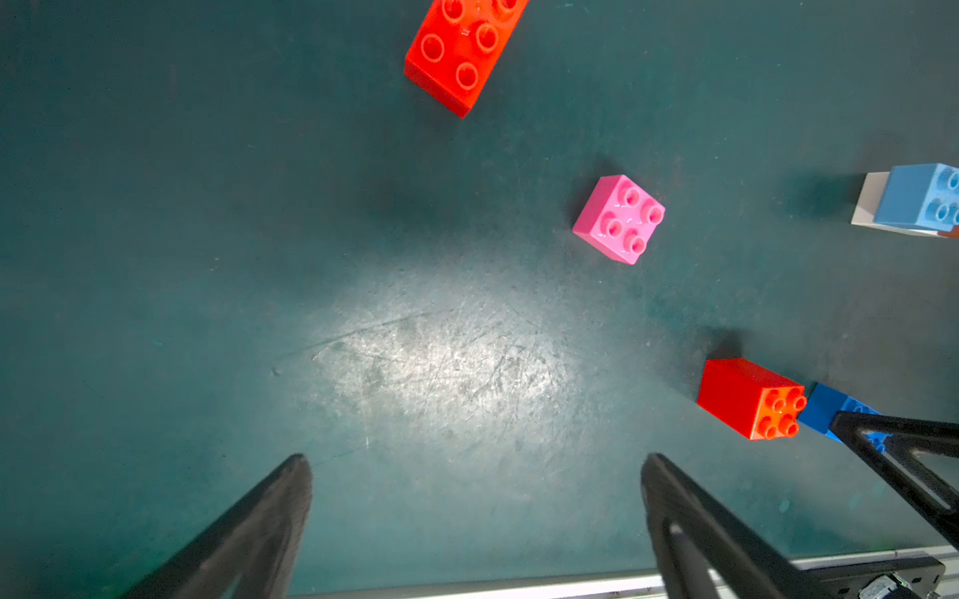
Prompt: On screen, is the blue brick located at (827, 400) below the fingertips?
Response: no

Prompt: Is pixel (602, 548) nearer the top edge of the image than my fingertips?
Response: no

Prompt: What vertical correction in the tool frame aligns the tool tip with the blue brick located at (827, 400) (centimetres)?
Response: down: 8.7 centimetres

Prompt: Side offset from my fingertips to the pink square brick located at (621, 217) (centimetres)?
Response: right: 7.1 centimetres

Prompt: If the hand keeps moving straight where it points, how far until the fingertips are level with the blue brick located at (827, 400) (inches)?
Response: about 4.7 inches

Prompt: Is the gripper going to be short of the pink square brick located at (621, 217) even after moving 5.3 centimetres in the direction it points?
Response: yes

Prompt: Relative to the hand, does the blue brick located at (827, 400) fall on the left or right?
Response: right

